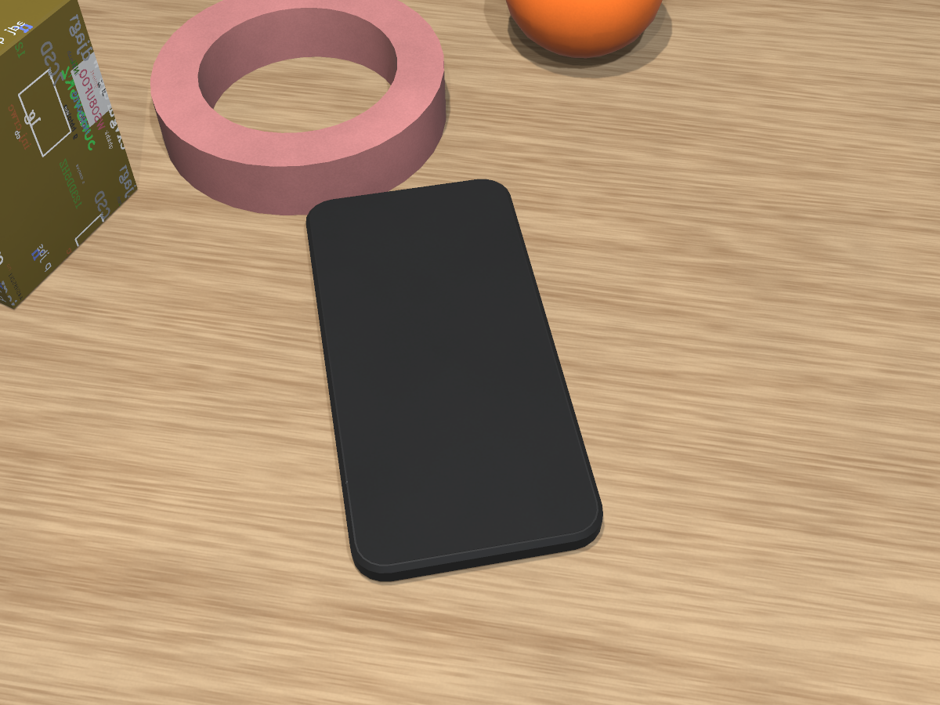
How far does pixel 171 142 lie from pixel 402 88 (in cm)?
8.7

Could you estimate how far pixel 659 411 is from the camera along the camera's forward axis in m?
0.377

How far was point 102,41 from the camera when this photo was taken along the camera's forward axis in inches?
19.83

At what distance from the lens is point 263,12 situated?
474 millimetres

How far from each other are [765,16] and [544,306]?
0.629 ft

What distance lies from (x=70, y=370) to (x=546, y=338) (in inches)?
6.20

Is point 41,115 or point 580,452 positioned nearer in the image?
point 580,452

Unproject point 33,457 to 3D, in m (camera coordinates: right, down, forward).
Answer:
(-0.136, 0.033, 0.370)

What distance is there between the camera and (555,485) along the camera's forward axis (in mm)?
351

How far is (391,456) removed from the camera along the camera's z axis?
358 mm

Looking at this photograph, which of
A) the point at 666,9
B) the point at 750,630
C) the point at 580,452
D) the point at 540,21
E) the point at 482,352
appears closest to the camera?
the point at 750,630

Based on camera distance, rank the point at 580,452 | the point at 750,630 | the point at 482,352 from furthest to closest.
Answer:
the point at 482,352
the point at 580,452
the point at 750,630

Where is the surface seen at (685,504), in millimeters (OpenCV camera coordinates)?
(65, 46, 356)

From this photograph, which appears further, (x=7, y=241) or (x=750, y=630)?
(x=7, y=241)

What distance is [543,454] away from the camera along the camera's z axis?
35.8 centimetres

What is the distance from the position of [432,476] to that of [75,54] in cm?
18.3

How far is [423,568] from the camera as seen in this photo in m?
0.337

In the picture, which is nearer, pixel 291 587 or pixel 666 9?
pixel 291 587

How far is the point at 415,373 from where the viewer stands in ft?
1.241

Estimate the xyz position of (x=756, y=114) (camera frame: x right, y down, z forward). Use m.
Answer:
(0.113, -0.094, 0.467)

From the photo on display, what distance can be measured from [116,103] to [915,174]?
31.3 centimetres

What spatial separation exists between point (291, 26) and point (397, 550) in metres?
0.243

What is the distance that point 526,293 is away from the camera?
0.399 metres
